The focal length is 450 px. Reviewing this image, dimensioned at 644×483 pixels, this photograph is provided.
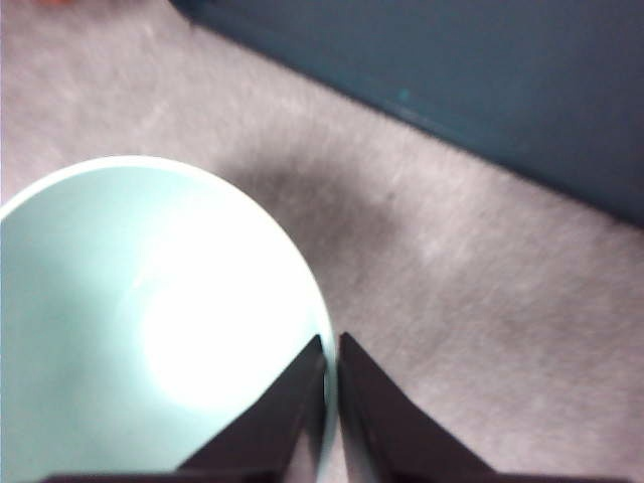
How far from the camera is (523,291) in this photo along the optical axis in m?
0.163

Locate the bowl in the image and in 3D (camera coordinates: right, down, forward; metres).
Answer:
(121, 302), at (-0.079, 0.024, 0.173)

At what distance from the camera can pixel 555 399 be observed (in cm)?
15.7

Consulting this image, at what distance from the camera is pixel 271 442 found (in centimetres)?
7.4

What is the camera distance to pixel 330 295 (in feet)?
0.575

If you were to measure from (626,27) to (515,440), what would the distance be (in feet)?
0.506

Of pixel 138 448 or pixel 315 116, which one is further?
pixel 315 116

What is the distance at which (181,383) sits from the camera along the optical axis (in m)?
0.172

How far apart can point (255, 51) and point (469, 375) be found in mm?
156

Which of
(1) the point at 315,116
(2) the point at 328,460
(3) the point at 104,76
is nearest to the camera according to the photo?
(2) the point at 328,460

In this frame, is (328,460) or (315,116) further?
(315,116)

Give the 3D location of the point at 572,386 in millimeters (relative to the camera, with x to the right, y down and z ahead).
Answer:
(83, 50, 156)

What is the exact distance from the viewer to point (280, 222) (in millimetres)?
183

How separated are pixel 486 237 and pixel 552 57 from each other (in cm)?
7.2

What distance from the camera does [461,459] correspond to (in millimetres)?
69

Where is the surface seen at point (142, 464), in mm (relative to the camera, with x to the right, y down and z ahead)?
(-65, 77, 157)

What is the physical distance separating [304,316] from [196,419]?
0.061m

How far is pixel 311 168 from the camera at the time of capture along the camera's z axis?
0.184 m
